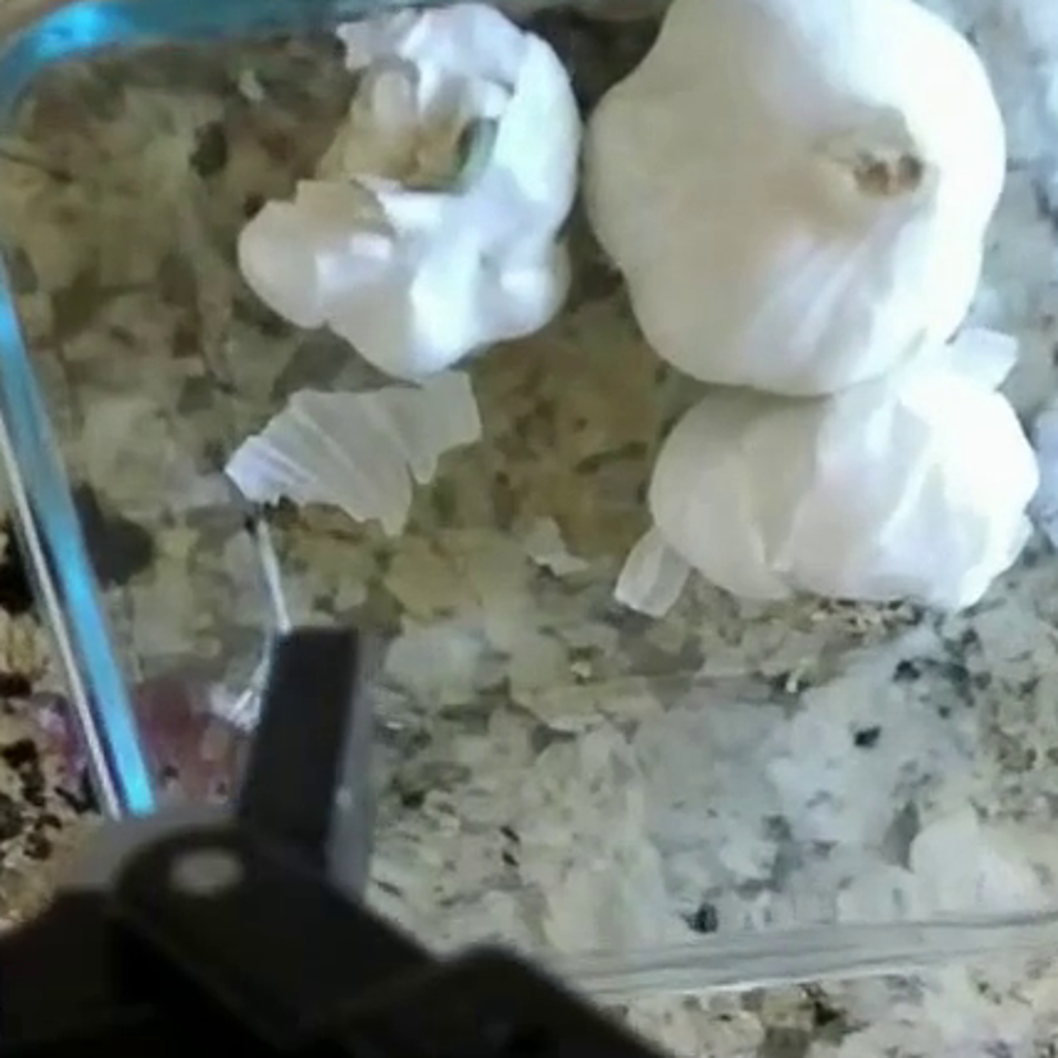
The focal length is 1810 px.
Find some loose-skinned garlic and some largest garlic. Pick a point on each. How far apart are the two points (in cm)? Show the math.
Loose-skinned garlic: at (431, 198), depth ≈ 24.0 cm
Largest garlic: at (802, 181), depth ≈ 24.3 cm
Gap across the image ≈ 5.0 cm
Depth gap = 24.3 − 24.0 = 0.3 cm
Straight-line distance = √(gap across the image² + depth gap²) = √(5.0² + 0.3²) = 5.0 cm
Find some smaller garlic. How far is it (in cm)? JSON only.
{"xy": [851, 485], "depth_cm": 26.5}
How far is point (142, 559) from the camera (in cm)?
31.9
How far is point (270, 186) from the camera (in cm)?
28.9
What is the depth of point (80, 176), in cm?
28.8
